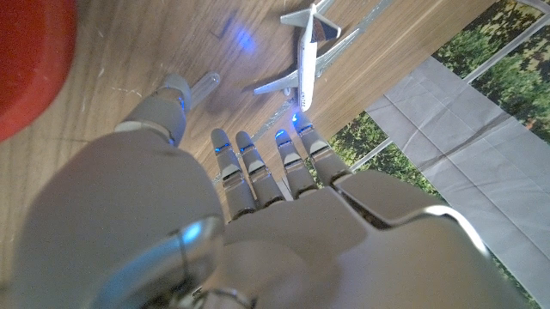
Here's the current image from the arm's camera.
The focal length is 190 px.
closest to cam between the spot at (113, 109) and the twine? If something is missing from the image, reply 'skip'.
skip
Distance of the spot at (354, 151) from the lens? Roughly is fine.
about 464 mm
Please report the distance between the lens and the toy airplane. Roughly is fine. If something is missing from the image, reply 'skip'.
about 176 mm
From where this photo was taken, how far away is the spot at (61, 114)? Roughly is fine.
about 132 mm
